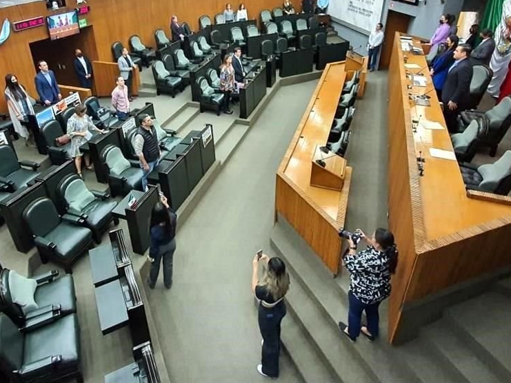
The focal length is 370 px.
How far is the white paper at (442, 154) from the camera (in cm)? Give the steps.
Edge pixels: (429, 151), (455, 156)
Actual size: about 29.1 cm
Apparent size = sqrt((455 - 429)^2 + (156 - 151)^2) = 26 px
Depth = focal length * actual size / apparent size = 370 * 29.1 / 26 = 414.1 cm
